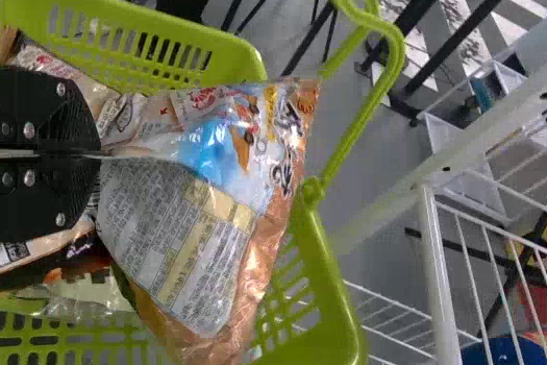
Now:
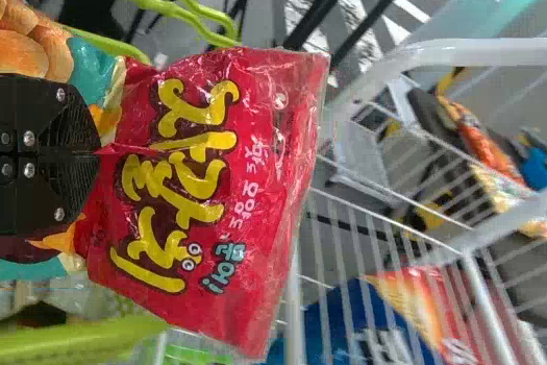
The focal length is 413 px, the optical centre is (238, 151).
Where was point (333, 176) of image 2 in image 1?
[437, 189]
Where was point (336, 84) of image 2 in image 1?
[436, 88]
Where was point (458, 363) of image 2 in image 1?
out of view
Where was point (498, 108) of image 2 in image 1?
out of view
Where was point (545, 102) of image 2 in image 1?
out of view
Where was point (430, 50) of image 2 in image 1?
out of view
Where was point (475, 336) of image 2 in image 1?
out of view
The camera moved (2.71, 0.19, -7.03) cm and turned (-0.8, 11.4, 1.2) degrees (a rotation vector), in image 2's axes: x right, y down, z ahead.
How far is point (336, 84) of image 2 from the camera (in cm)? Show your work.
Match in image 1: (436, 88)
Lens distortion: small
Without the rotation = (436, 88) rotated by (0.8, -11.4, -1.2) degrees = (342, 84)
Shift in x = 342 - 336 = 6 px, too small to triangulate
Depth by eye ≈ 282.6 cm
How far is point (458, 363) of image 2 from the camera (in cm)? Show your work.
Match in image 1: out of view, so can't triangulate
Depth by eye ≈ 36.9 cm
